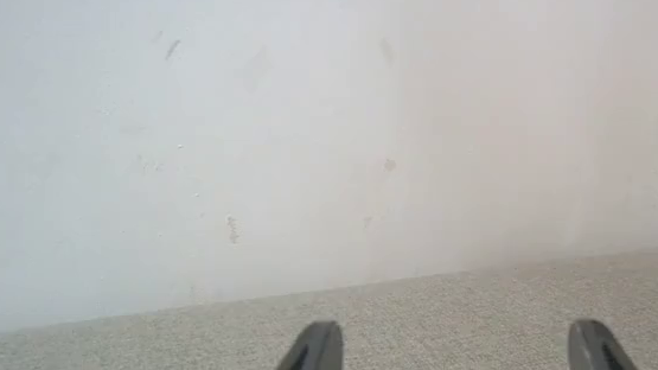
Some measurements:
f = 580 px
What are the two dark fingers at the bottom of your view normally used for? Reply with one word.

Gripping

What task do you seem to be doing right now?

No clear task is visible, as my gripper is open and there is nothing between its fingers.

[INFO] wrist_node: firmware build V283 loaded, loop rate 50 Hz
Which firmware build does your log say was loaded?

The log says firmware build V283 was loaded.

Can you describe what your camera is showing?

A pale, scuffed wall rises behind a speckled grey-beige surface, with two dark gripper fingertips at the bottom edge.

camera-to-spot at pixel (337, 199) minus camera-to-spot at pixel (6, 152) in centimetres?

The gap is 7.0 centimeters.

